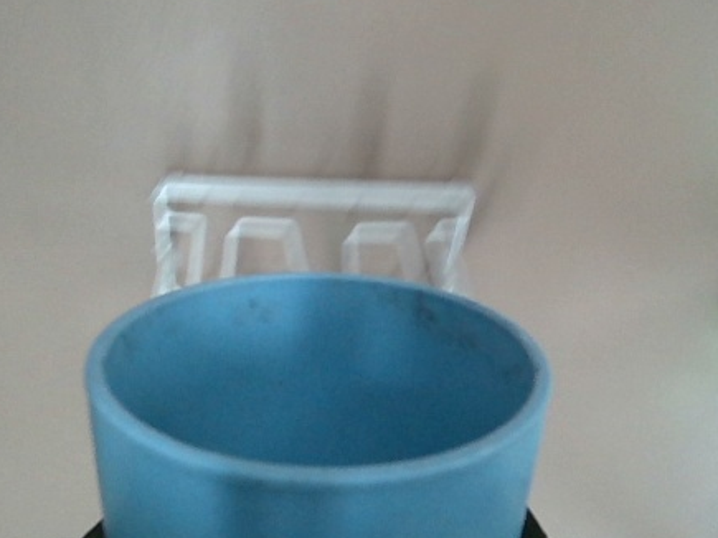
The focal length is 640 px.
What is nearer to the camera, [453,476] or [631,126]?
[453,476]

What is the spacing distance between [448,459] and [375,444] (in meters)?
0.071

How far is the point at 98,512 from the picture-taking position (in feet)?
2.398

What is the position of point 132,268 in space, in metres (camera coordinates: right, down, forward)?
(-0.177, -0.001, 0.503)

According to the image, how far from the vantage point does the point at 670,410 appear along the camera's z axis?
0.703 metres

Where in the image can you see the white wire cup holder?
(311, 226)

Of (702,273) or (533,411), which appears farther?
(702,273)

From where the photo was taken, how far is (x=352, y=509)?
8.1cm

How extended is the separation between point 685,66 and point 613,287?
20.6 cm

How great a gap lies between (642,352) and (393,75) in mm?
396

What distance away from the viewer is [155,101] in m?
0.416

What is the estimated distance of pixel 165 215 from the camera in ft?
1.544

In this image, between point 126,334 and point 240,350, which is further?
point 240,350

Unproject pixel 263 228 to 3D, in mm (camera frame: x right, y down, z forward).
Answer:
(-72, -31, 487)

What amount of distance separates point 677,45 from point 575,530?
27.01 inches

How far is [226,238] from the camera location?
19.22 inches

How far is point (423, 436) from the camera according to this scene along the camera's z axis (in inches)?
5.91

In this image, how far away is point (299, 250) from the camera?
50.4cm
